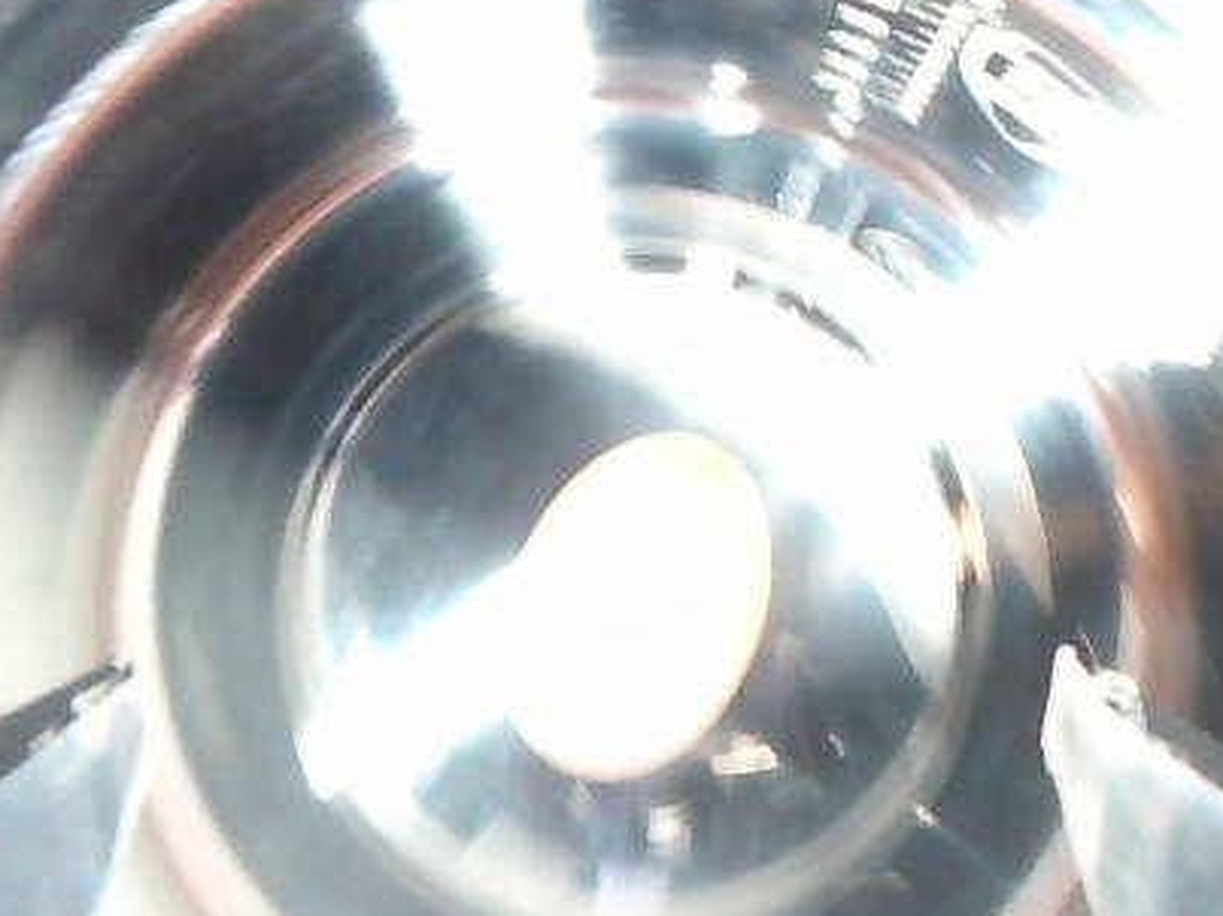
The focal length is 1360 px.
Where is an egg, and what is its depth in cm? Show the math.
Position in the image: (647, 602)
Edge pixels: (638, 438), (638, 777)
Size in the image = 777 - 438 = 339 px
Actual size ≈ 6.9 cm
Distance from the camera = focal length × actual size / size in the image = 1360 × 6.9 / 339 = 27.7 cm
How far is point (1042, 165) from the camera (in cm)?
22.0
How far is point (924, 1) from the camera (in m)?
0.207
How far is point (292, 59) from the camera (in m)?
0.213
